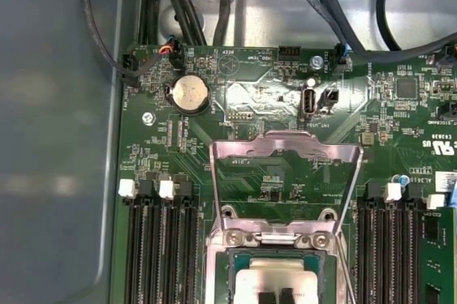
width of the chip seen at <407, 85>? I need it in millimeters.
about 12 mm
